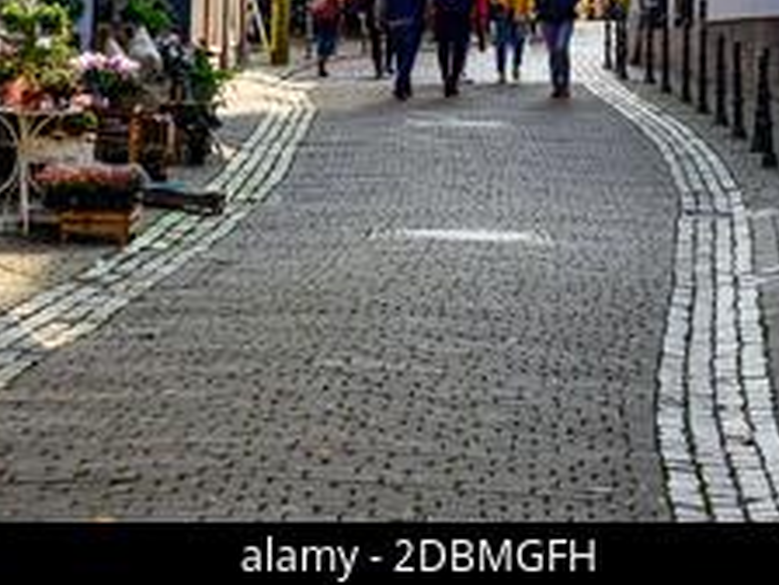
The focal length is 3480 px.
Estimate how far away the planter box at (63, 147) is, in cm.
1818.8
